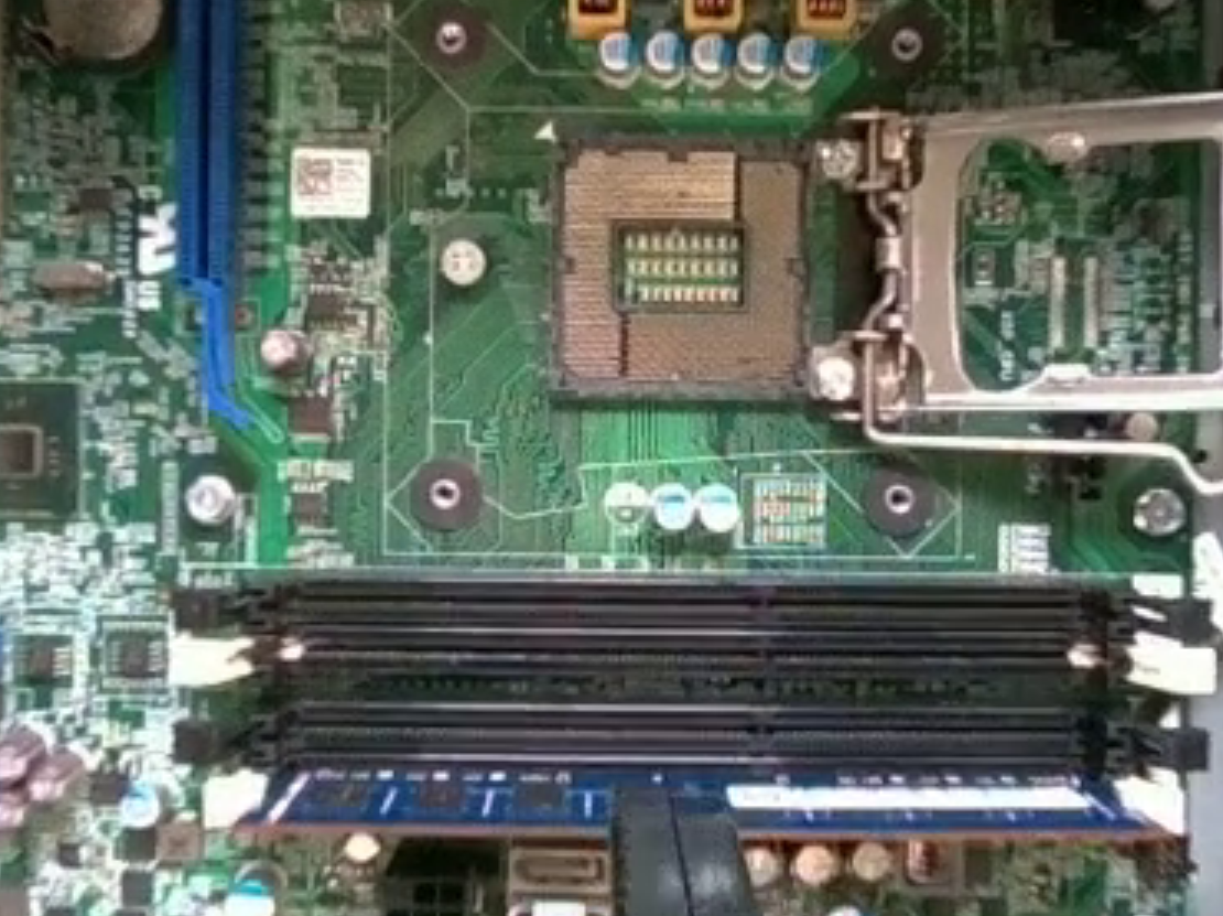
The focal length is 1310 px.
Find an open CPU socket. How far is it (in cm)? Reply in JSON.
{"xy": [679, 269], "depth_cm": 21.5}
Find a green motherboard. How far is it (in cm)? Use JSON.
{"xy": [484, 375], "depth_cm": 21.6}
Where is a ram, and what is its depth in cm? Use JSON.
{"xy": [910, 801], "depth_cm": 19.7}
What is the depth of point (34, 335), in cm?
21.6
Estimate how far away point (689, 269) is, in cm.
21.5
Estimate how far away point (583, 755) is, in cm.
20.8
